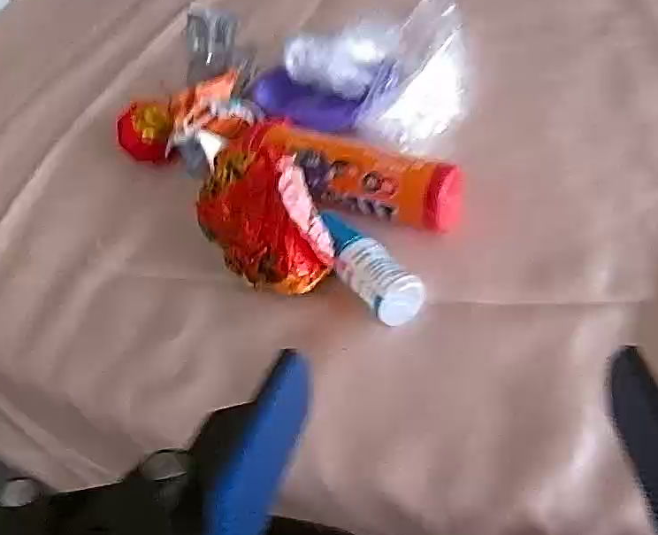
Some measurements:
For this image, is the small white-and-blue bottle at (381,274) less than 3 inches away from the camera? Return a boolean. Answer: False
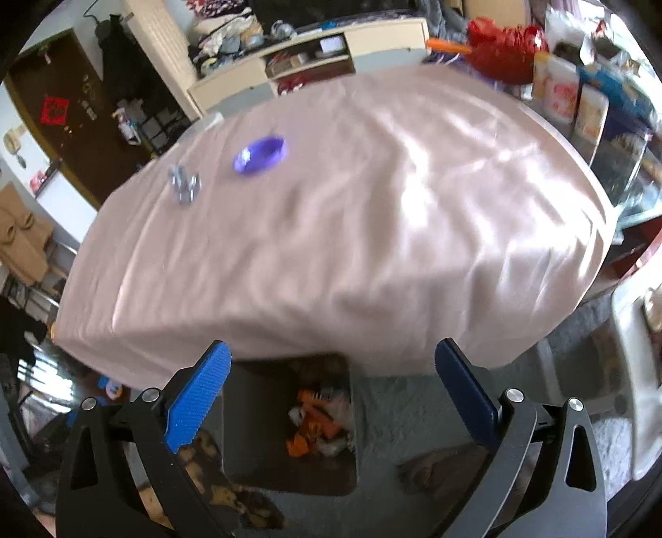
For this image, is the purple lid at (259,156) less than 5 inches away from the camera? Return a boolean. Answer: False
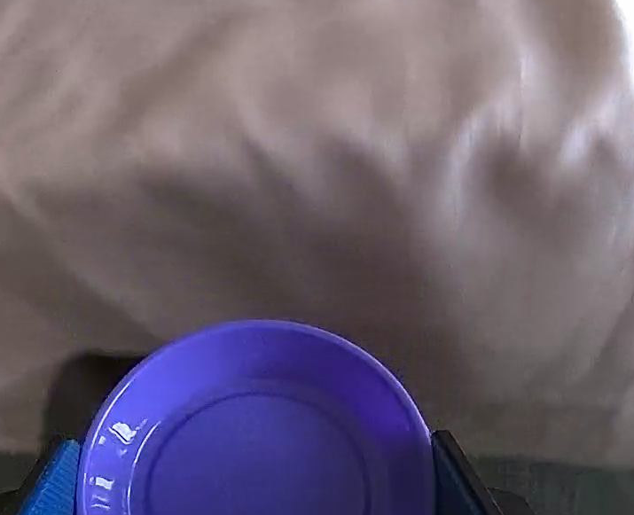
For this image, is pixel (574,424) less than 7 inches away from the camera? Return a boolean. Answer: False
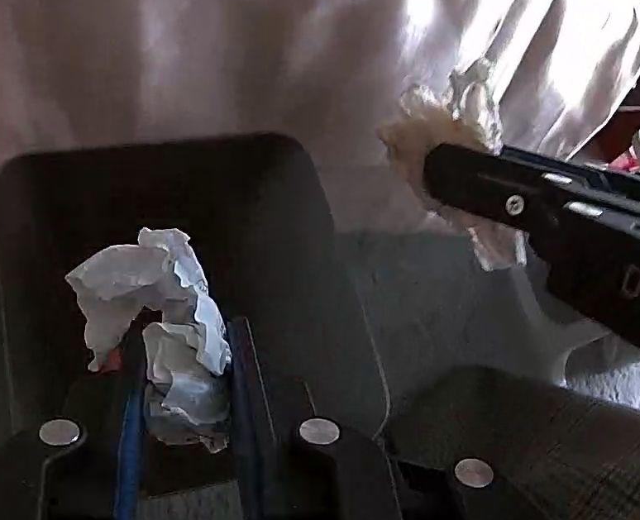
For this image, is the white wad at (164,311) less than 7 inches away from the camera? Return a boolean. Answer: True
